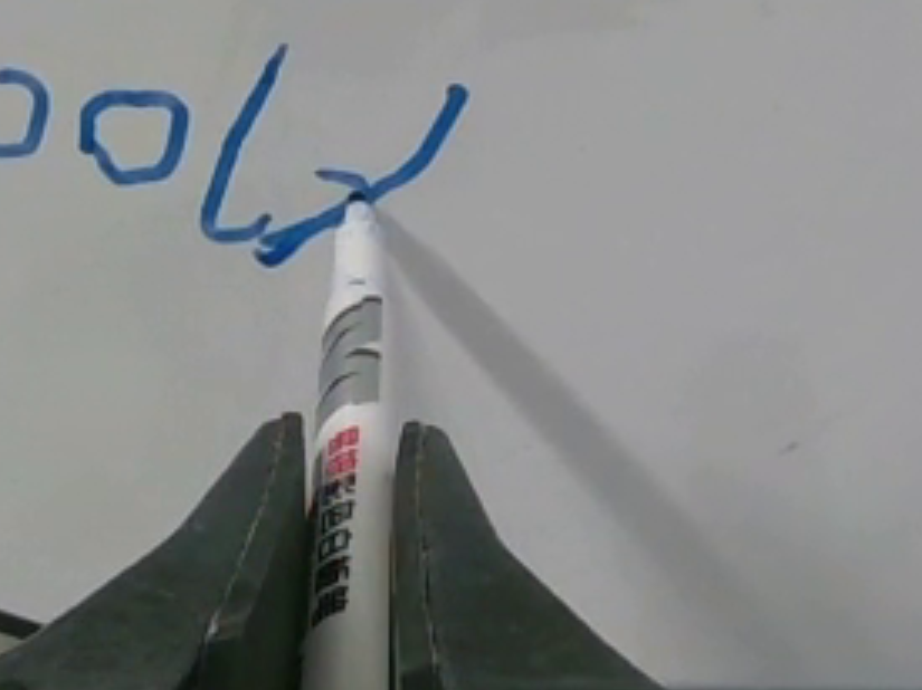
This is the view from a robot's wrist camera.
* **the fresh stroke grip opening:** 17 mm
* **the white marker/the whiteboard farther from lens:** The whiteboard
